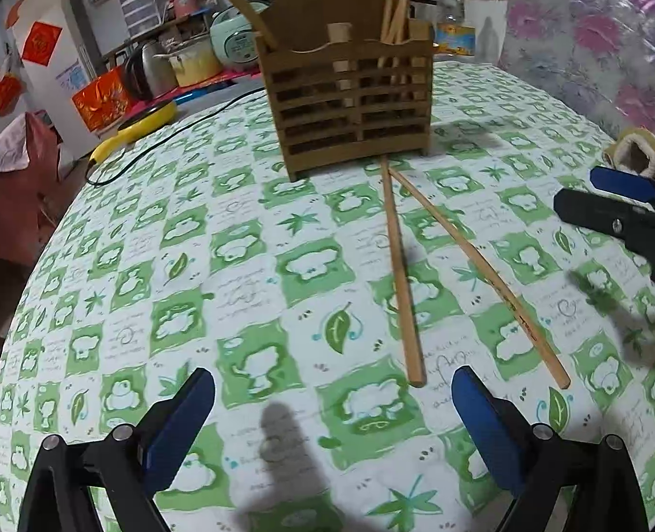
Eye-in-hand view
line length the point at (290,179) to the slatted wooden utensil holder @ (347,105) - 0.08m
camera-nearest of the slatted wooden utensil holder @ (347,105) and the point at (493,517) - the point at (493,517)
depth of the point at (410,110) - 0.24m
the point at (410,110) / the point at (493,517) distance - 0.30m
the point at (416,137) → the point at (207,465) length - 0.30m
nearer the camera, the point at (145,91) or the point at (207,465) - the point at (207,465)
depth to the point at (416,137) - 0.25m
